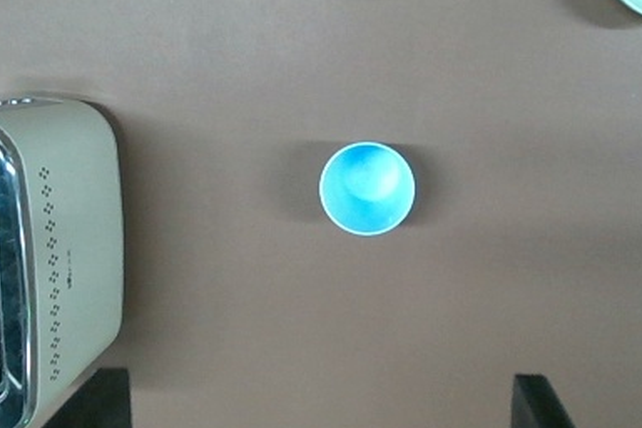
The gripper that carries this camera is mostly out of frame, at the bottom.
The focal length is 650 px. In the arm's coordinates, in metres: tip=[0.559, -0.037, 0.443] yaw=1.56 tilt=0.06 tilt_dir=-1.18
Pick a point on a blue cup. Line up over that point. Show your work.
Blue cup: pixel (366, 181)
Going straight down, the gripper lands at: (377, 178)
Offset right in the image ≈ -0.010 m
Offset up in the image ≈ -0.002 m
Image right, in the arm's axes = (cos(yaw), sin(yaw)) = (cos(1.56), sin(1.56)) = (0.011, 1.000)
Image up, in the arm's axes = (-sin(yaw), cos(yaw)) = (-1.000, 0.011)
Move = offset right * image right + offset up * image up = -0.010 * (0.011, 1.000) + (-0.002) * (-1.000, 0.011) = (0.002, -0.010) m
Target = tip + move = (0.559, -0.037) + (0.002, -0.010) = (0.561, -0.047) m
Distance to move = sqrt(0.002^2 + (-0.010)^2) = 0.010 m
Lined up before the move (within 0.02 m)? 0.010 < 0.02, so yes
